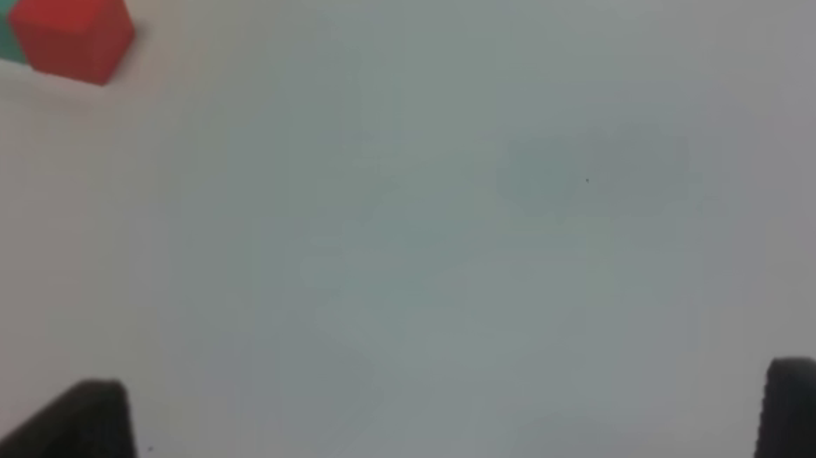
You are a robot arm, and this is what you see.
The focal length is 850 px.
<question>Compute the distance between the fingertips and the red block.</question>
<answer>0.362 m</answer>
